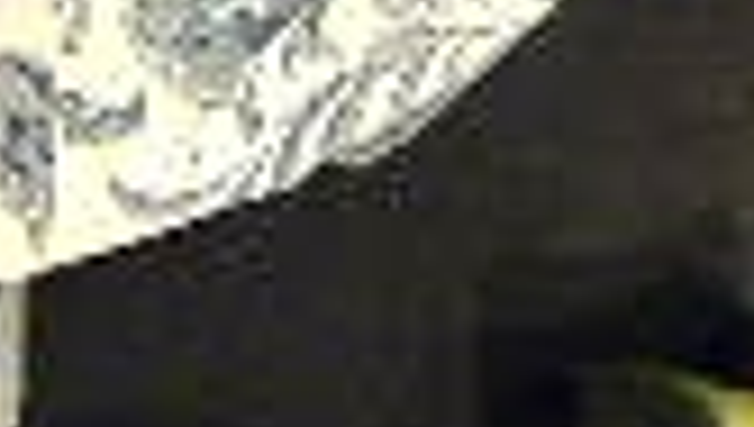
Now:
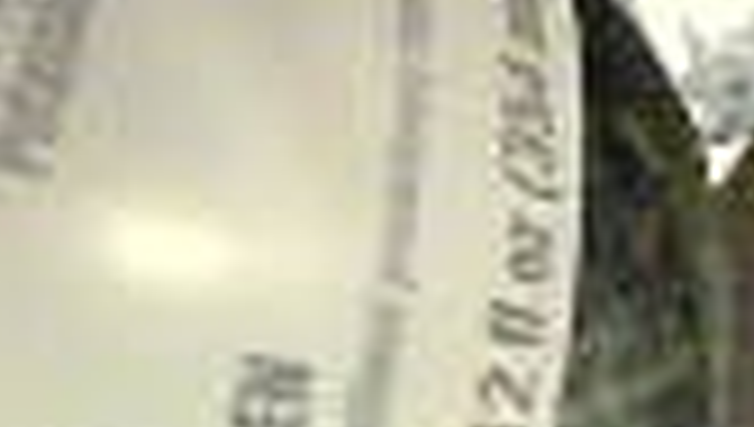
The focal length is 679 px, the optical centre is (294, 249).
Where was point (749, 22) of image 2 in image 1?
out of view
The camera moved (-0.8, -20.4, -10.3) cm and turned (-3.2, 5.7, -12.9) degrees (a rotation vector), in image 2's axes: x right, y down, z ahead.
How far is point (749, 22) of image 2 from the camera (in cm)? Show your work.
Same point in image 1: out of view, so can't triangulate
Depth by eye ≈ 34.8 cm
